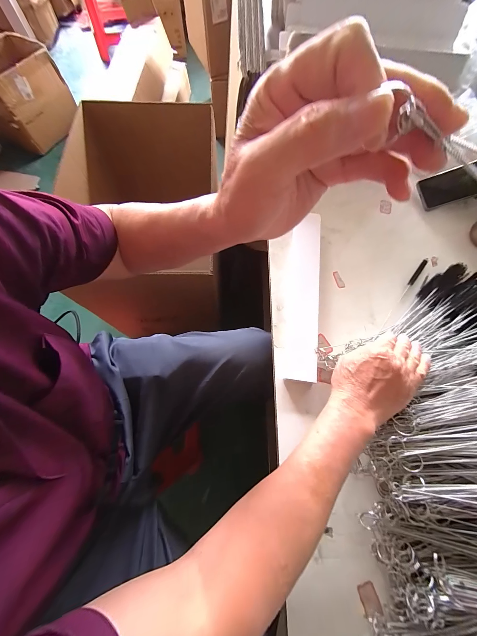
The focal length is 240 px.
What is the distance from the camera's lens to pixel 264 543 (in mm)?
217

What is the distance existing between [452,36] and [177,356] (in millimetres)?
886

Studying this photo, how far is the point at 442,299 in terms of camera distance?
418mm

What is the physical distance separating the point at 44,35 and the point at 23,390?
2778 mm

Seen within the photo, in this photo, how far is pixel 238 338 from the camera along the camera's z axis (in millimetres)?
460

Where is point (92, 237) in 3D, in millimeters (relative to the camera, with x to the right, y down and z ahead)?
(-160, -89, 260)

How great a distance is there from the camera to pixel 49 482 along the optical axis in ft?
0.697

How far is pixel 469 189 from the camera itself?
1.528ft

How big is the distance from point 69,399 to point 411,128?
0.333 m

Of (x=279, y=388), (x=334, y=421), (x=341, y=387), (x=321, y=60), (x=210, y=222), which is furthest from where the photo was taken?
(x=279, y=388)

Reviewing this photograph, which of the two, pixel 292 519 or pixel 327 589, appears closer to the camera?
pixel 292 519

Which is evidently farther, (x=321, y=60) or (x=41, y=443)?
(x=41, y=443)

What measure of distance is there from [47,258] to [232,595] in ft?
1.087

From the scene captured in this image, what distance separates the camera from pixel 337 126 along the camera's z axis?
0.110m

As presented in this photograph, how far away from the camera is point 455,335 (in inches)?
14.49

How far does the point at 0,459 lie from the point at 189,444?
0.681m

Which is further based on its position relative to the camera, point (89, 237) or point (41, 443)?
point (89, 237)

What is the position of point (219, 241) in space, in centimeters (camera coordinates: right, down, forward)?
(-1.7, -6.8, 21.0)

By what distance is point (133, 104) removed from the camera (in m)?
0.754

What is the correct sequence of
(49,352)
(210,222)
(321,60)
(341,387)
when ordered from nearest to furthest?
(321,60) < (210,222) < (49,352) < (341,387)

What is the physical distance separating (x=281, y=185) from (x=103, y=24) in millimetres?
2787

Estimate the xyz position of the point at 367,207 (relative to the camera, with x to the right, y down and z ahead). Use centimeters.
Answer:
(28.3, -24.2, 52.1)

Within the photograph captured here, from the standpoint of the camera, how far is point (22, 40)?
1.271 m
